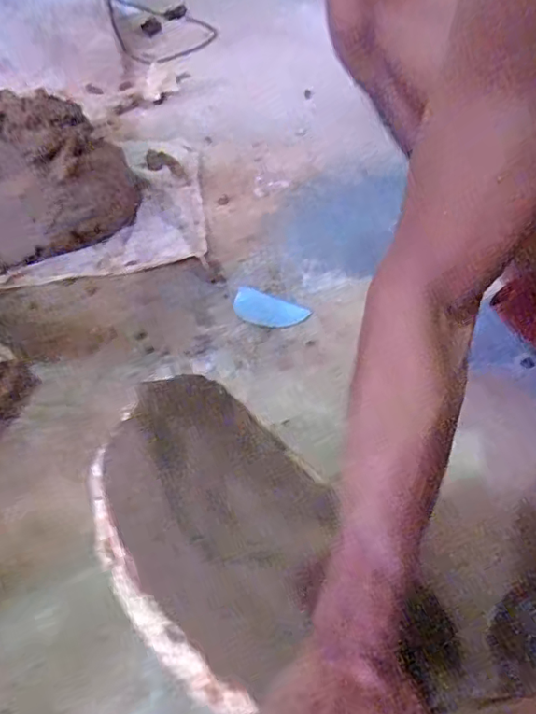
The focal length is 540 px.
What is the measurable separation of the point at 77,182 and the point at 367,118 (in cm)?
58.0

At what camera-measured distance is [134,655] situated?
0.451 metres

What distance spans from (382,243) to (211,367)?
1.155ft

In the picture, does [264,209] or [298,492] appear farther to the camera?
[264,209]

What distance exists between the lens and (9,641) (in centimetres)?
46.9

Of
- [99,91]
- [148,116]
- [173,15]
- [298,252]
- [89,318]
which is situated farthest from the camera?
[173,15]

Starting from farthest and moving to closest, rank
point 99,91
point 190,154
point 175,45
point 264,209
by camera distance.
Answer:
point 175,45, point 99,91, point 190,154, point 264,209

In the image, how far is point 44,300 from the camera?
32.36 inches

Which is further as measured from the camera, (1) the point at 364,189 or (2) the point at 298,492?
(1) the point at 364,189

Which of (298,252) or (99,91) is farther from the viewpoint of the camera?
(99,91)

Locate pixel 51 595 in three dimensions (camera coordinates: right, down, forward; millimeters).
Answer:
(-204, 226, 497)

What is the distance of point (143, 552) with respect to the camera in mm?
449

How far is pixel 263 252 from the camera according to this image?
0.872 metres

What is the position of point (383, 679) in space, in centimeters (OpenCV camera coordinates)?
(6.7, 18.6, 29.6)

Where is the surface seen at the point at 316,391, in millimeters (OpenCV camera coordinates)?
(60, 43, 654)

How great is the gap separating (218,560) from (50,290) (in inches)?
21.79

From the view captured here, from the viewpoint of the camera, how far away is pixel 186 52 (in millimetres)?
1553

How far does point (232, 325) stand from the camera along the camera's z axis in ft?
2.482

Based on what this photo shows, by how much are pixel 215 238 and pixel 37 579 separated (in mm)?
571

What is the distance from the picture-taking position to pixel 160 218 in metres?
0.939

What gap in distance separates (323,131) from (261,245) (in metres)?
0.379

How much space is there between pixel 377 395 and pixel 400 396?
1.6 centimetres

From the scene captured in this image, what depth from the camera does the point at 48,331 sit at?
2.506 ft
